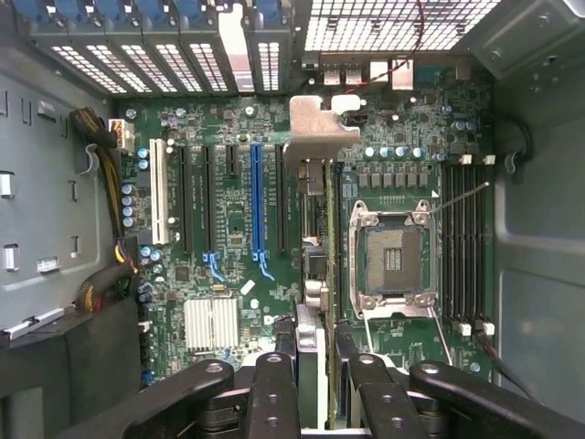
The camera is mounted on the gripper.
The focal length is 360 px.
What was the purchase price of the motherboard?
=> The photo cannot show that.
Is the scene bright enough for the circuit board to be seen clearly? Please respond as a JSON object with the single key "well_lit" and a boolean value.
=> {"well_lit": true}
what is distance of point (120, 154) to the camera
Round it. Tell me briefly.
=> 30 centimeters, roughly.
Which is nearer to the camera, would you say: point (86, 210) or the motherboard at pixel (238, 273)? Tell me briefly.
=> Point (86, 210) is the nearer one.
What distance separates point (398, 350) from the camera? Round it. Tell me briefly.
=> I'd say 32 centimeters.
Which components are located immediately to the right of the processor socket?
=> The black memory slots.
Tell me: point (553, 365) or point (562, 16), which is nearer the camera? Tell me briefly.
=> Going with point (562, 16).
